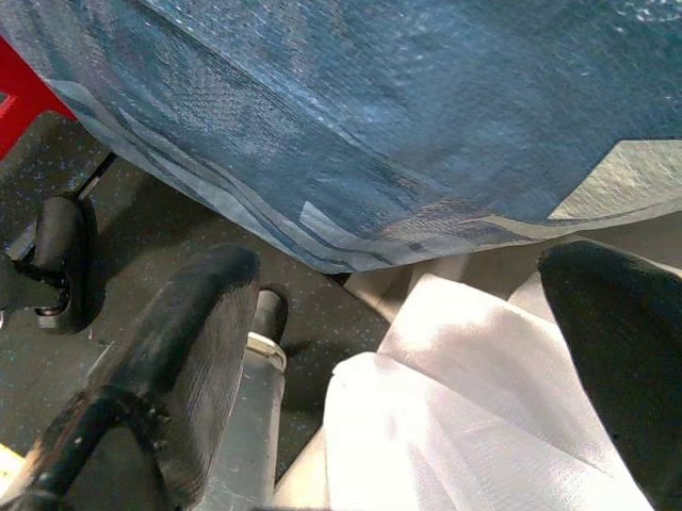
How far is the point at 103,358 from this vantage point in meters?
0.060

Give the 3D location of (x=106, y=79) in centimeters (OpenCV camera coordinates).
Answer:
(-13.0, -9.4, 23.7)

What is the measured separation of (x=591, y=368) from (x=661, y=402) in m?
0.017

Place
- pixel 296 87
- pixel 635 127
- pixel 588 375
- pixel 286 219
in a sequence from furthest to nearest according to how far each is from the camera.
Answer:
pixel 286 219 → pixel 296 87 → pixel 635 127 → pixel 588 375

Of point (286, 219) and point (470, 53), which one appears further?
point (286, 219)

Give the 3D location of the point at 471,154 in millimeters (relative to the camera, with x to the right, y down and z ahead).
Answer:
(44, -32, 147)

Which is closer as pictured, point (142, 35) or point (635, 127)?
point (635, 127)

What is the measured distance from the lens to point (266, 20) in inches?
5.25

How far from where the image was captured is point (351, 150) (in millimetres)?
169

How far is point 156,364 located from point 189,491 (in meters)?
0.023

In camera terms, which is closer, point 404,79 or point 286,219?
point 404,79

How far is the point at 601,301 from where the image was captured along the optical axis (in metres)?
0.078

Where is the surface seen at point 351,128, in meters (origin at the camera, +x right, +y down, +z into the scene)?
(0.003, -0.044, 0.156)

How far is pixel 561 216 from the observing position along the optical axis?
0.160 m

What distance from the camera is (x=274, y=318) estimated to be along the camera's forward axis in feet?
2.025

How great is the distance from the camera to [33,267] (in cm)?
53.5

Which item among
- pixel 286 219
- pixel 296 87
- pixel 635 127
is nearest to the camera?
pixel 635 127

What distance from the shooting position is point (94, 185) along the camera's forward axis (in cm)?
62.9

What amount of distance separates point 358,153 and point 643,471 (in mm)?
130

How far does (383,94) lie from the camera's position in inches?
5.33

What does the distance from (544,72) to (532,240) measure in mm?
112

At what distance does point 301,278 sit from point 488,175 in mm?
514

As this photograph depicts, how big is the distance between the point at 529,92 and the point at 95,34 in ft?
0.624
